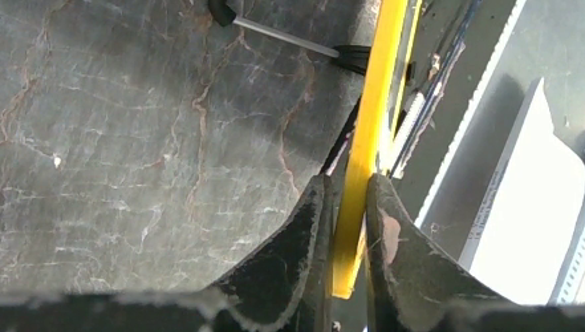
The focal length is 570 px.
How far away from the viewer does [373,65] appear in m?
0.13

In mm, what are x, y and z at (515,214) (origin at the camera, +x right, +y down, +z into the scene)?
(220, 48, 550)

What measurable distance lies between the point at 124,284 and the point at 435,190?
0.908 ft

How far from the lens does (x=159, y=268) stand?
346mm

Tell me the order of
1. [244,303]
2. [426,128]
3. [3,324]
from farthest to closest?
[426,128] → [244,303] → [3,324]

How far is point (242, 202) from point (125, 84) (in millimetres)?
107

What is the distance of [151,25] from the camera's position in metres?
0.31

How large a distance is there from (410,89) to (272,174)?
14.5 centimetres

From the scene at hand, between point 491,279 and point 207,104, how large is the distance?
0.34 metres

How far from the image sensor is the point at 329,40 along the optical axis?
0.39m

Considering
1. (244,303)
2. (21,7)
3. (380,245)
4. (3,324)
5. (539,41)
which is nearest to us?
(3,324)

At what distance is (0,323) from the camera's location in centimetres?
3.8

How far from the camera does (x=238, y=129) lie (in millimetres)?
358

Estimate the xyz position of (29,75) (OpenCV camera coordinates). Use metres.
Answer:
(-0.122, -0.043, 0.279)

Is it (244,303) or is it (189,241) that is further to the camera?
(189,241)

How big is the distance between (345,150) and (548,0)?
1.044 ft

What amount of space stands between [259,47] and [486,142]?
28.1 cm

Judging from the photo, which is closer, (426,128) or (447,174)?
(426,128)

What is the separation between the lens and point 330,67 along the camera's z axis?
0.40 meters

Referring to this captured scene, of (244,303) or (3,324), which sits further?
(244,303)

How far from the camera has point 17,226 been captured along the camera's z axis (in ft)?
0.96

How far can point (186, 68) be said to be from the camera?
0.33 meters

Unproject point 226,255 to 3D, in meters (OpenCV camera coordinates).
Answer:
(-0.040, 0.055, 0.373)
